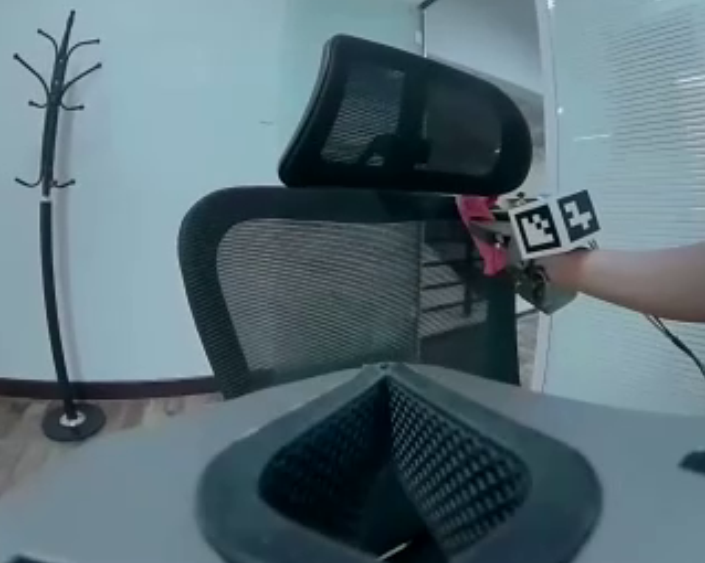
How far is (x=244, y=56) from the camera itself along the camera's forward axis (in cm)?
133.8

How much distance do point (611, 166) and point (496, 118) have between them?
871 mm

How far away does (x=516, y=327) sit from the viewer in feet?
1.88

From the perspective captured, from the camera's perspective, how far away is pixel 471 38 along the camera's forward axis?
1418mm

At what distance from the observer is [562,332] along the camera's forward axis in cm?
121.1

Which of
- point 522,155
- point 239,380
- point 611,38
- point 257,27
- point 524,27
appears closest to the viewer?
point 239,380

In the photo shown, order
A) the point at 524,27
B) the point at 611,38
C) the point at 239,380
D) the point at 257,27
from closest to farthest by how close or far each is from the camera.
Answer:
the point at 239,380 → the point at 611,38 → the point at 524,27 → the point at 257,27

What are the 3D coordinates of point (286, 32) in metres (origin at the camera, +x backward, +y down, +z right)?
(-1.379, -1.259, -0.370)

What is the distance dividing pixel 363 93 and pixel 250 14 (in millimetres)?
1590

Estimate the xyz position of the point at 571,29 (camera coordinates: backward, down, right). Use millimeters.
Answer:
(-872, -920, 852)

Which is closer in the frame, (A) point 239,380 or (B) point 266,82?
(A) point 239,380

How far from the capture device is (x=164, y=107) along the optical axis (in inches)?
49.95

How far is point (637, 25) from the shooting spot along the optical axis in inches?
26.00

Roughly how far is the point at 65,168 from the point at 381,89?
62.13 inches

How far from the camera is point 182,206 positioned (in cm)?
142.3

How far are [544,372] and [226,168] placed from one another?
65.72 inches

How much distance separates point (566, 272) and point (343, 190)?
1.002 ft

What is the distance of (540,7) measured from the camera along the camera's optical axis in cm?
93.8

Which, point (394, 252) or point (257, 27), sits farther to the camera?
point (257, 27)

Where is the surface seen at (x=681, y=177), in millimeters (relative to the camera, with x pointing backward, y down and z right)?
(-708, -247, 999)

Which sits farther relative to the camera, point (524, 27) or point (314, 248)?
point (524, 27)

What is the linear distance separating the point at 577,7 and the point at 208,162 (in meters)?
1.73

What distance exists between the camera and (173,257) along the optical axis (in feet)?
4.82
